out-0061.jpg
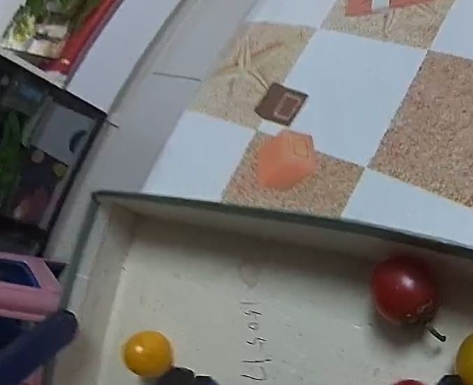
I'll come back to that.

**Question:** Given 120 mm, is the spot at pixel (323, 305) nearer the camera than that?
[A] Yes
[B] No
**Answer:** [B]

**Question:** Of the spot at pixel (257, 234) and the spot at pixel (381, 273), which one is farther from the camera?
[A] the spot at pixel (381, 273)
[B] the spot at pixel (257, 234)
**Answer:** [B]

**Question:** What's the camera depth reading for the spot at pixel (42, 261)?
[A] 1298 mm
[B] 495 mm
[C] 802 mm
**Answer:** [A]

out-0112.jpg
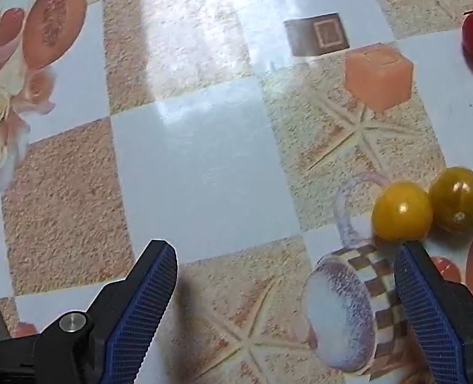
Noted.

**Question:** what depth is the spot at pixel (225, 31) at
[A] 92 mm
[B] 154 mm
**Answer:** [B]

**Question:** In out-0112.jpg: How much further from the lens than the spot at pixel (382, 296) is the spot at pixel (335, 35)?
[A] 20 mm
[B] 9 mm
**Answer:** [A]

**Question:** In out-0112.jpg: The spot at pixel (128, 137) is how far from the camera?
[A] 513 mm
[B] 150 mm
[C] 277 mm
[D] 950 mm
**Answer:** [B]

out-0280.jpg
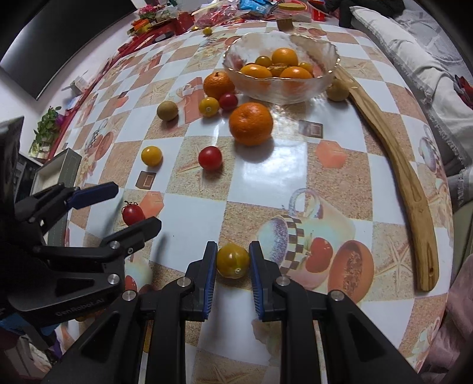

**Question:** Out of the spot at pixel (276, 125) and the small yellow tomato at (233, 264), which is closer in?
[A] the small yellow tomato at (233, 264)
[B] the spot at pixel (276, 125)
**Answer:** [A]

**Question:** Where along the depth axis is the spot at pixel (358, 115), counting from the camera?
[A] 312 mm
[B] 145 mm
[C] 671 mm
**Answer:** [B]

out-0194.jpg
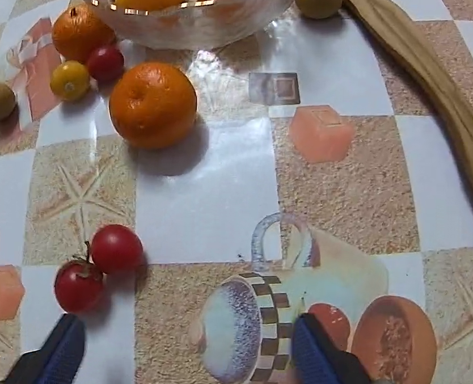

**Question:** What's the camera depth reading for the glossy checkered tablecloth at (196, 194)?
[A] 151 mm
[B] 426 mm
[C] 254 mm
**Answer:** [A]

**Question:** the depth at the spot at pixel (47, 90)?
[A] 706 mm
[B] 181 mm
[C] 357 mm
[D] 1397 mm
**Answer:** [B]

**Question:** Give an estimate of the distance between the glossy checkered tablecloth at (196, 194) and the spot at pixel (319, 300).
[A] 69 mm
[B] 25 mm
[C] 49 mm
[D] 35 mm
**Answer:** [A]

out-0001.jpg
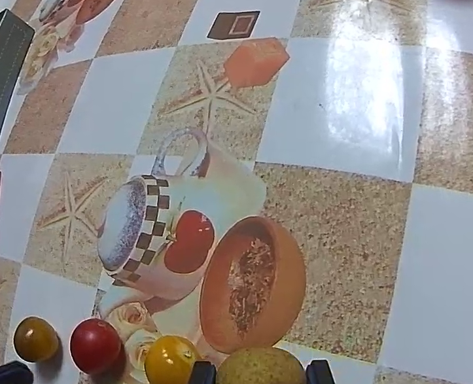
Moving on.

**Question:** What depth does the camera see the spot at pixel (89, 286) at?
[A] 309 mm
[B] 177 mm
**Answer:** [B]

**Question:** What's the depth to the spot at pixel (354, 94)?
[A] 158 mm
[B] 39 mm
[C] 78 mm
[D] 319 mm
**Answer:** [A]

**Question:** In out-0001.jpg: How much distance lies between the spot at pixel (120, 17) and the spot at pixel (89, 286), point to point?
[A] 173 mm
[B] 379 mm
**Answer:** [A]

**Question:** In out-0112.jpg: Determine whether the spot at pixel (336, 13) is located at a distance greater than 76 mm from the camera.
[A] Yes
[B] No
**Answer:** [A]

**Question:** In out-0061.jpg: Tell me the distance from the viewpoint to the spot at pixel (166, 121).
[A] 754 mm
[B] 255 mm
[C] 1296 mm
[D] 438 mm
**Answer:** [C]

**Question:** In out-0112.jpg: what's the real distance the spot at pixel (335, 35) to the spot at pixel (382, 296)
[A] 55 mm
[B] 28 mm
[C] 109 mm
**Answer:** [C]

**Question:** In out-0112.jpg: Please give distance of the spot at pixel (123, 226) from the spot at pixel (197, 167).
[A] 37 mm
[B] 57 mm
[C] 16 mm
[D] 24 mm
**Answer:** [A]

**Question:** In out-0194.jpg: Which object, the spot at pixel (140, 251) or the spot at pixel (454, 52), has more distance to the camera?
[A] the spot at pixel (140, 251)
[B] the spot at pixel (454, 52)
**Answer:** [B]

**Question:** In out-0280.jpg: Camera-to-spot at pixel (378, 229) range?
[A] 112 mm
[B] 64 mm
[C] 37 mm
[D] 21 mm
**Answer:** [A]

